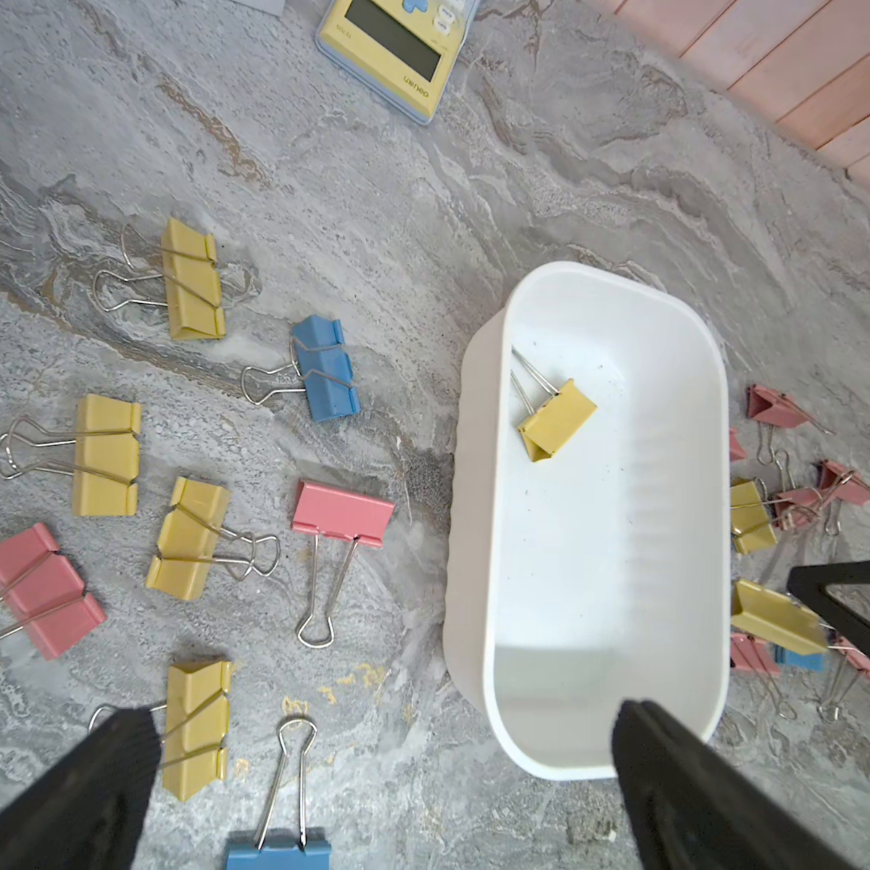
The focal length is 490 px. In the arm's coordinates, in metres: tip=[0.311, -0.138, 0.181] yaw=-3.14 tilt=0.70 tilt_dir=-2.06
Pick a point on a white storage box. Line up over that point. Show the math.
White storage box: pixel (588, 587)
Where the gripper would land: (264, 593)
Error right in the picture ≈ 0.206 m
Error up in the picture ≈ -0.008 m
Picture right, in the arm's axes = (cos(yaw), sin(yaw)) = (cos(-3.14), sin(-3.14)) = (-1.000, -0.002)
Picture up, in the arm's axes = (-sin(yaw), cos(yaw)) = (0.002, -1.000)
Move = error right * picture right + error up * picture up = 0.206 * (-1.000, -0.002) + (-0.008) * (0.002, -1.000) = (-0.206, 0.008) m
New position = tip + move = (0.311, -0.138) + (-0.206, 0.008) = (0.105, -0.130) m
Length of the move = sqrt((-0.206)^2 + 0.008^2) = 0.206 m
Lined up already (within 0.02 m)? 0.206 >= 0.02, so no
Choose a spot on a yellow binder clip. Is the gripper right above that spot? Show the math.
Yellow binder clip: pixel (104, 469)
Where the gripper would land: (264, 593)
Error right in the picture ≈ -0.074 m
Error up in the picture ≈ 0.056 m
Picture right, in the arm's axes = (cos(yaw), sin(yaw)) = (cos(-3.14), sin(-3.14)) = (-1.000, -0.002)
Picture up, in the arm's axes = (-sin(yaw), cos(yaw)) = (0.002, -1.000)
Move = error right * picture right + error up * picture up = -0.074 * (-1.000, -0.002) + 0.056 * (0.002, -1.000) = (0.074, -0.056) m
New position = tip + move = (0.311, -0.138) + (0.074, -0.056) = (0.385, -0.194) m
Length of the move = sqrt(0.074^2 + (-0.056)^2) = 0.093 m
Lined up (within 0.02 m)? 0.093 >= 0.02, so no
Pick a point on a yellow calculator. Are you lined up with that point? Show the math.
Yellow calculator: pixel (394, 40)
Where the gripper would land: (264, 593)
Error right in the picture ≈ 0.063 m
Error up in the picture ≈ 0.298 m
Picture right, in the arm's axes = (cos(yaw), sin(yaw)) = (cos(-3.14), sin(-3.14)) = (-1.000, -0.002)
Picture up, in the arm's axes = (-sin(yaw), cos(yaw)) = (0.002, -1.000)
Move = error right * picture right + error up * picture up = 0.063 * (-1.000, -0.002) + 0.298 * (0.002, -1.000) = (-0.062, -0.298) m
New position = tip + move = (0.311, -0.138) + (-0.062, -0.298) = (0.249, -0.436) m
Length of the move = sqrt((-0.062)^2 + (-0.298)^2) = 0.304 m
Lined up (within 0.02 m)? 0.304 >= 0.02, so no
